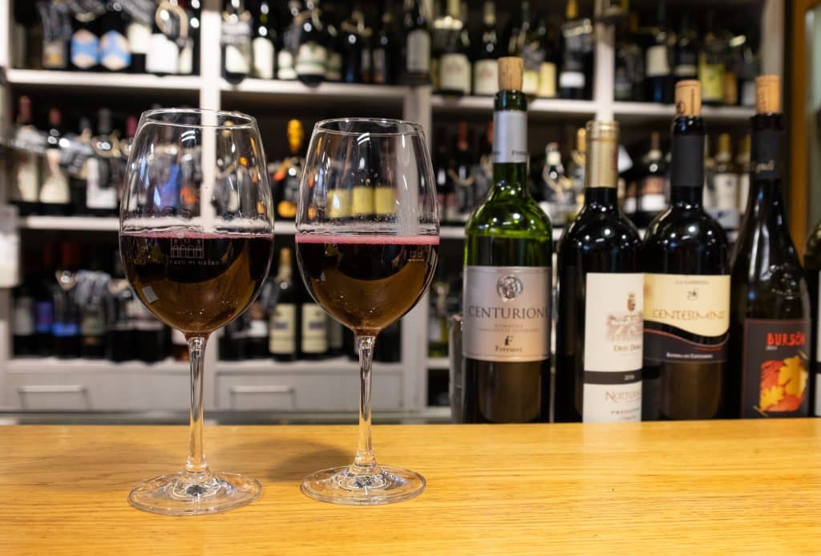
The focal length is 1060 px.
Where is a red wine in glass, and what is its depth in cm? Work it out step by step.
Pixel: (196, 273)
Edge pixels: (127, 272), (266, 275)
Apparent size = √((266 − 127)² + (275 − 272)²) = 139 px
Real size ≈ 8.4 cm
Depth = focal length × real size / apparent size = 1060 × 8.4 / 139 = 64.1 cm
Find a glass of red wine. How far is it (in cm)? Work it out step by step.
Pixel: (196, 263)
Edge pixels: (196, 111), (196, 513)
Apparent size = 513 − 111 = 402 px
Real size ≈ 23.9 cm
Depth = focal length × real size / apparent size = 1060 × 23.9 / 402 = 63.0 cm
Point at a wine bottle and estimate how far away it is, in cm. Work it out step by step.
Pixel: (507, 278)
Edge pixels: (504, 421), (509, 57)
Apparent size = √((509 − 504)² + (421 − 57)²) = 364 px
Real size ≈ 28.7 cm
Depth = focal length × real size / apparent size = 1060 × 28.7 / 364 = 83.6 cm
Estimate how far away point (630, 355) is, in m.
0.83
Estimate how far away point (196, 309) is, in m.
0.64
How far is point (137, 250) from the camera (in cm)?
63.4
